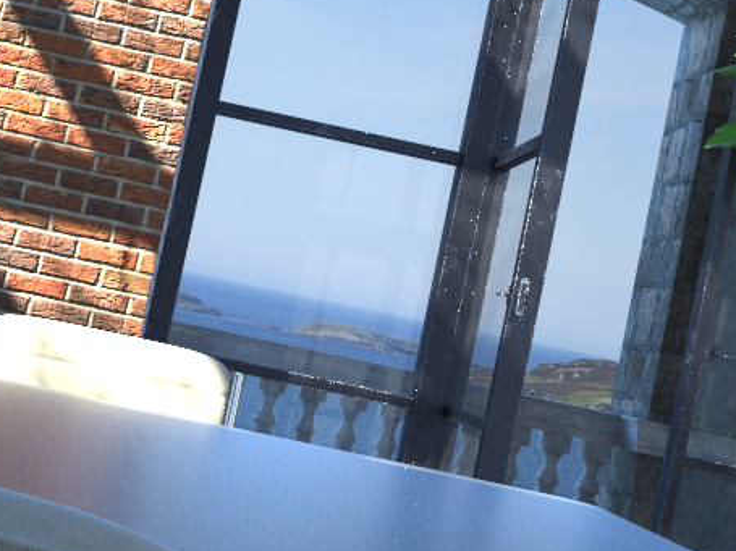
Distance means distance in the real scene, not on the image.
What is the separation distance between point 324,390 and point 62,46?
4.65 feet

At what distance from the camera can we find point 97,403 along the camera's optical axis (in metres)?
2.44

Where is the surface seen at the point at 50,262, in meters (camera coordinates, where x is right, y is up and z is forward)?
(-0.95, 0.04, 4.22)

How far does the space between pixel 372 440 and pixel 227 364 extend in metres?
0.55

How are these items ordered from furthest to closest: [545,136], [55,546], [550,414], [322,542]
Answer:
[550,414] → [545,136] → [322,542] → [55,546]

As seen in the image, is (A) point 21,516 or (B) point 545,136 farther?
(B) point 545,136

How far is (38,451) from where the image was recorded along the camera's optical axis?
1.55m

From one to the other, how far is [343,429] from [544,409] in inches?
143

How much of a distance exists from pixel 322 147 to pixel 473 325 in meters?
0.78

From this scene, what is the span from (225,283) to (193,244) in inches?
6.6

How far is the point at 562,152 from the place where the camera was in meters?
4.05

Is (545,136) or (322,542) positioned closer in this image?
(322,542)

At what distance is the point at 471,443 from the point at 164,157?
4.12 ft

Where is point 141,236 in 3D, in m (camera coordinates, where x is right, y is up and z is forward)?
(-0.68, 0.12, 4.26)

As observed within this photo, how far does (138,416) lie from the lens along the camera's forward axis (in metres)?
2.35

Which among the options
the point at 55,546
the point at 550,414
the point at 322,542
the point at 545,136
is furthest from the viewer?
the point at 550,414

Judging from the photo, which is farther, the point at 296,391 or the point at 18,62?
the point at 296,391

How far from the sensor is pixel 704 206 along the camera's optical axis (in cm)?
817

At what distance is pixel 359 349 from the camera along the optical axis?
4810 mm

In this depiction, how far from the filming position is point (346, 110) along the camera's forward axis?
15.8 ft

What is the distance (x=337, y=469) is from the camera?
2.17 metres

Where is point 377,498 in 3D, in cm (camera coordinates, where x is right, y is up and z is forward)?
(1, -29, 187)

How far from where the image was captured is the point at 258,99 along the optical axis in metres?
4.79
